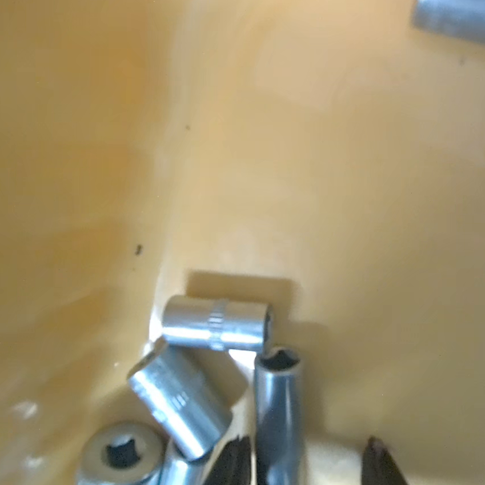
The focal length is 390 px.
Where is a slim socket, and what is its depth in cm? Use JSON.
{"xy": [278, 455], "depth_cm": 8.9}
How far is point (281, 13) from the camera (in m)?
0.07
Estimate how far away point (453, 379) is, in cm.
8.8
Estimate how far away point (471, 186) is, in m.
0.08
